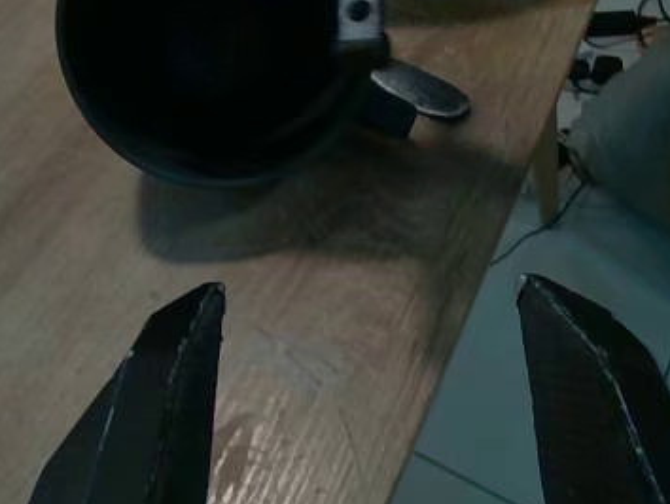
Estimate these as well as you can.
Measure how far the spot at pixel (190, 152) and the spot at pixel (212, 69) are from each other. (in inches)
Answer: 1.0 inches.
Which is nearest the camera out of the spot at pixel (212, 232) and the spot at pixel (589, 205)?
Answer: The spot at pixel (212, 232).
Please tell me whether the spot at pixel (212, 69) or the spot at pixel (606, 268) is farther from the camera.
Answer: The spot at pixel (606, 268).
Work out how far the black bowl seen at (195, 38) is from the camera's viewpoint. (in inches)
Answer: 8.7 inches.
How much farther away does the spot at pixel (17, 105) sit than the spot at pixel (330, 427) in inches?
Answer: 3.3 inches.
I'd like to know the distance between the black bowl seen at (195, 38) and the spot at pixel (212, 232). (in inches)
Answer: 2.4 inches.
If I'm looking through this camera, how far away is the spot at pixel (190, 152) in inches?
Answer: 9.1 inches.
